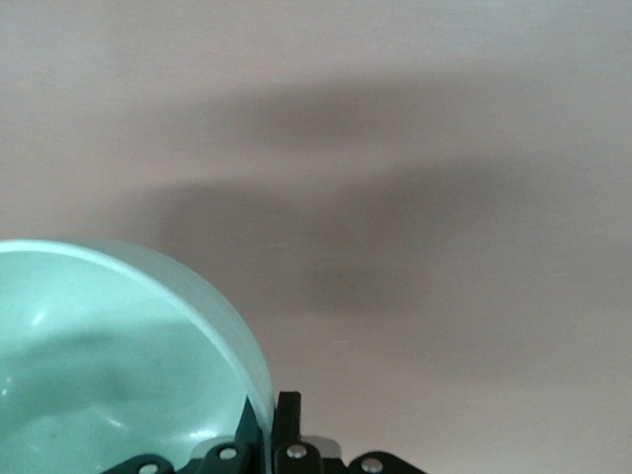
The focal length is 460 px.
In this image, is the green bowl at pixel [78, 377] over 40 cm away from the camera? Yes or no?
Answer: no
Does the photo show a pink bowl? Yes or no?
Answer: no
